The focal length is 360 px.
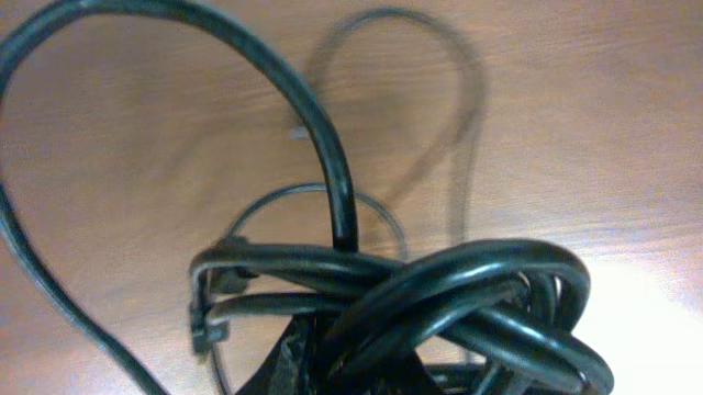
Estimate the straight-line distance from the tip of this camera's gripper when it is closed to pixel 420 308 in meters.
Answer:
0.026

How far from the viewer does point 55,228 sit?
0.299m

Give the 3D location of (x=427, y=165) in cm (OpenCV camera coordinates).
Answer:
(6.4, -2.8, 30.4)

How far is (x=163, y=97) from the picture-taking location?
30.3 centimetres

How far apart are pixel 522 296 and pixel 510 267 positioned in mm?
14

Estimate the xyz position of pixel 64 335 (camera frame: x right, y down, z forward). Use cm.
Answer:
(-24.3, 11.6, 29.7)

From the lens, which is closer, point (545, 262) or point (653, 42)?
point (545, 262)

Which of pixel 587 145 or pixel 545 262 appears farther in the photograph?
pixel 587 145

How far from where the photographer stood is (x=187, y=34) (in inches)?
11.99

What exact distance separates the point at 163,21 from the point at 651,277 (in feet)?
1.559

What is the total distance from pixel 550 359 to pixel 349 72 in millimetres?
270

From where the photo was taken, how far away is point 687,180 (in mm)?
306

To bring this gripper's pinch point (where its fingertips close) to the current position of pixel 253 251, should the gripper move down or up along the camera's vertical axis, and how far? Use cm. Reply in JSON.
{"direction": "up", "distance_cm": 2.0}

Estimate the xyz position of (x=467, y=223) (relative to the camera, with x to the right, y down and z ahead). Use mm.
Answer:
(98, 21, 303)

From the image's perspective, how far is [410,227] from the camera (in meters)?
0.303

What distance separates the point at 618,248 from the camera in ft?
0.999

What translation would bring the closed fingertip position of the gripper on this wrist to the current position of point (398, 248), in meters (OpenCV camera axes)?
(0.039, 0.009, 0.207)

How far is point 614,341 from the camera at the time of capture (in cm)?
30.3

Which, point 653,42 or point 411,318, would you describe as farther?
point 653,42

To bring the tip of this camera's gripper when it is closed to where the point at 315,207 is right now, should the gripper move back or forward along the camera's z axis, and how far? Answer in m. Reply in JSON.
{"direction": "forward", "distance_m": 0.207}

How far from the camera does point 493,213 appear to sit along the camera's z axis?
0.304m

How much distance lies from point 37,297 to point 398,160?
0.326 meters

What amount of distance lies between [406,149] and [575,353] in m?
0.233

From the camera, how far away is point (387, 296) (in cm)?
7.7

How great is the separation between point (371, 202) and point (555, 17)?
228 mm
